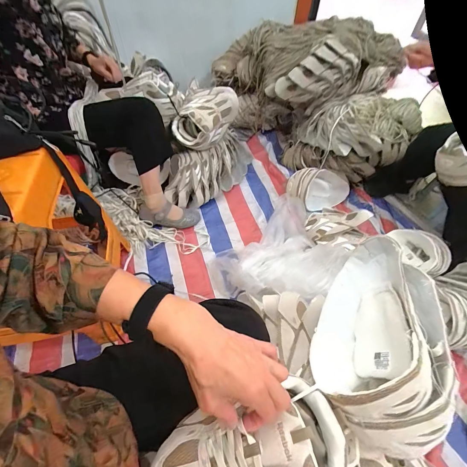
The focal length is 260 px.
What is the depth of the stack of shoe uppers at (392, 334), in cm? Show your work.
Opposite edges: (367, 239), (412, 460)
True span ≈ 30.1 cm
Span in the image = √((412 − 367)² + (460 − 239)²) = 226 px
Depth = focal length × true span ÷ span in the image = 260 × 30.1 ÷ 226 = 34.6 cm
